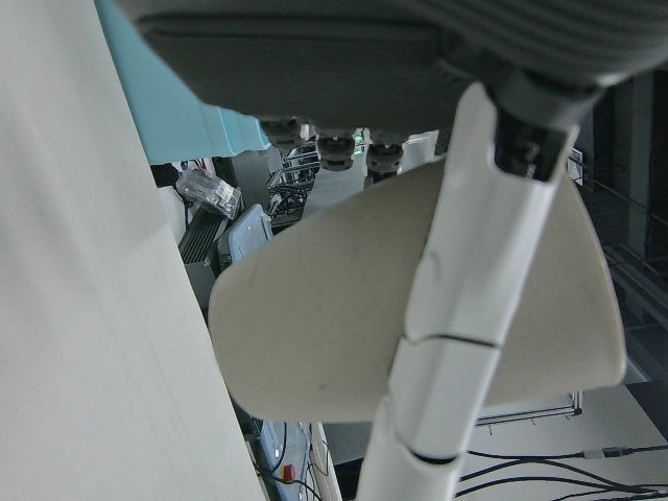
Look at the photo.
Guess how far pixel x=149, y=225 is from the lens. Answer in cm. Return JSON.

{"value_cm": 47.1}

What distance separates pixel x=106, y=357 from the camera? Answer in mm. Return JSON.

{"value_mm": 372}

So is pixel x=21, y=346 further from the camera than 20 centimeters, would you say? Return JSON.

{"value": true}

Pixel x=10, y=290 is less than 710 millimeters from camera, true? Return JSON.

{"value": true}

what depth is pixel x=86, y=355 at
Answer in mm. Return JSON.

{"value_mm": 348}

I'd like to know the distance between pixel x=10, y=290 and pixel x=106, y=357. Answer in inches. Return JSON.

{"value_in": 4.0}

